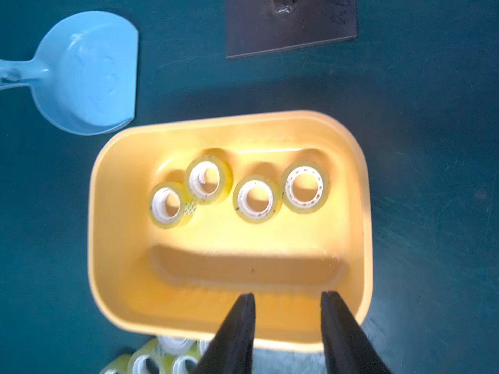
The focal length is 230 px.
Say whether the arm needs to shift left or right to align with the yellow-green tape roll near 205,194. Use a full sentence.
To bring the tool in line with the yellow-green tape roll near 205,194, nudge it left.

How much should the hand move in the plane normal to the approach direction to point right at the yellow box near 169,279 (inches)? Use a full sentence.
It's 4.9 inches left and 4.3 inches down in the gripper's frame.

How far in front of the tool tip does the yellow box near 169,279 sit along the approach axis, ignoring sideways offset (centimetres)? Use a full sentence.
Projected onto the approach axis, the distance from the fingertips to the yellow box near 169,279 comes to 11.7 centimetres.

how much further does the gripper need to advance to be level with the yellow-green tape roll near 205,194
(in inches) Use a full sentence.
To be level with the yellow-green tape roll near 205,194, the gripper must still advance 5.6 inches.

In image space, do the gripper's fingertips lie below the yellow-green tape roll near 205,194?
Yes.

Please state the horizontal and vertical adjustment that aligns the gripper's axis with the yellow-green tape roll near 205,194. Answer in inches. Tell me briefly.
Shift 3.1 inches left and 0.9 inches down.

